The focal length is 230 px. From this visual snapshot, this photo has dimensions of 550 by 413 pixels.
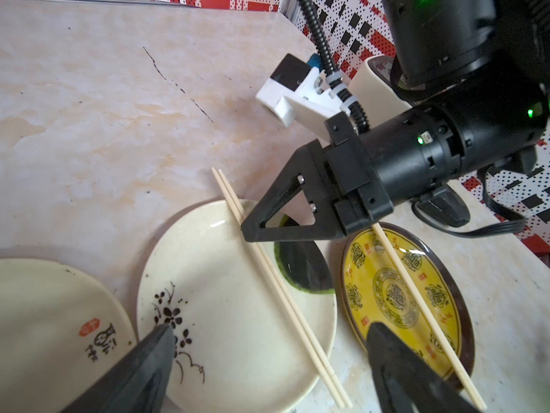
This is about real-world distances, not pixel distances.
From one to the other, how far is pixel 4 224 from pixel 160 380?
166 millimetres

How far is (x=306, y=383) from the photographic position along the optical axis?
16.2 cm

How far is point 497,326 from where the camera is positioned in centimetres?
27.8

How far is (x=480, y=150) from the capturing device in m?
0.14

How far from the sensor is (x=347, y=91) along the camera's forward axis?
188 mm

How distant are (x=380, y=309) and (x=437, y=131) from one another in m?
0.16

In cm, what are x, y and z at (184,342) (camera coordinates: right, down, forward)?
(-6.2, 8.6, 15.7)

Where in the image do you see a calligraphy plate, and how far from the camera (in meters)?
[6,322], 0.130 meters

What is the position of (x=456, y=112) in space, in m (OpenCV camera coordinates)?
(0.108, -0.053, 0.141)

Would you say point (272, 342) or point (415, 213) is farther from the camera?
point (415, 213)

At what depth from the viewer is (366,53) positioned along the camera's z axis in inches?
20.10

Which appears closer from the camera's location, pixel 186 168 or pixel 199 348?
pixel 199 348

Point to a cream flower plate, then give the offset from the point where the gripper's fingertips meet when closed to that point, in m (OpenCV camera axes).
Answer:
(222, 322), offset (-0.037, 0.031, 0.076)

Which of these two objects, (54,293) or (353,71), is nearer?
(54,293)

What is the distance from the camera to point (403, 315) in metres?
0.23

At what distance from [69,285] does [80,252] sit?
0.090 ft

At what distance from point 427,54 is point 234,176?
18.1 centimetres

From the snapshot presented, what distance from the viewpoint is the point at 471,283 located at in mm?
298

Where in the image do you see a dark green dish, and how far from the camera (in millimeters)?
(303, 264), 214 millimeters

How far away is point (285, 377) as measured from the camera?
166 mm
